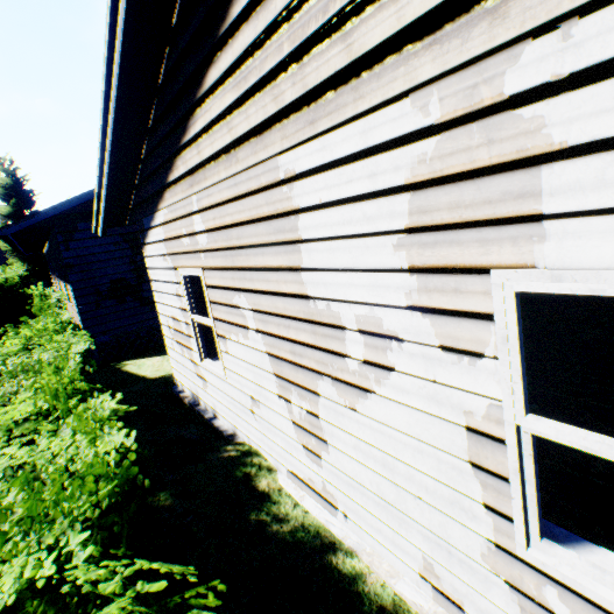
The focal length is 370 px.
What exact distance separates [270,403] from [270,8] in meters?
3.69

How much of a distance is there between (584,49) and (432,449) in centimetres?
219

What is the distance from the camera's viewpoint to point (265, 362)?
417 centimetres

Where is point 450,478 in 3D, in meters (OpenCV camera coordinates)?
(0.90, 1.06, 2.38)

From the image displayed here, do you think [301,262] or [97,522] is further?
[301,262]

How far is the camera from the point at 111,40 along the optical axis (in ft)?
12.4

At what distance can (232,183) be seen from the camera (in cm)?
369

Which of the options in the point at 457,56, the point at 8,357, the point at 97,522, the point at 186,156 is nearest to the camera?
the point at 457,56

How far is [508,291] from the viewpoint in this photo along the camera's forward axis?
172cm

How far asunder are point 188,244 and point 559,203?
465 cm

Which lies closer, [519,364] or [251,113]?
[519,364]

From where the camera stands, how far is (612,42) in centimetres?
117

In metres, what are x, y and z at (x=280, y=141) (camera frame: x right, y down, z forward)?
(-0.21, -1.30, 2.86)

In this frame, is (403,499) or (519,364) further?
(403,499)

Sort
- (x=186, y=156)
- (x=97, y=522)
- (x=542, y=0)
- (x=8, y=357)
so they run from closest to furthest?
1. (x=542, y=0)
2. (x=97, y=522)
3. (x=186, y=156)
4. (x=8, y=357)

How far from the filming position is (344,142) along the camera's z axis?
2.31m

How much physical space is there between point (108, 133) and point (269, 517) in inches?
206

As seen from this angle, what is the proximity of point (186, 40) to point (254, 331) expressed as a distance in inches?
122

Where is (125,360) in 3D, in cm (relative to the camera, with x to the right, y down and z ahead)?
(-542, 157, 1154)

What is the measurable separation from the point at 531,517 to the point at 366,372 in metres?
1.24

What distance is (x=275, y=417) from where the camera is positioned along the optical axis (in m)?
4.33

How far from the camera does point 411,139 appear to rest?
1.91 metres

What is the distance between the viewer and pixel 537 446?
4.29 m
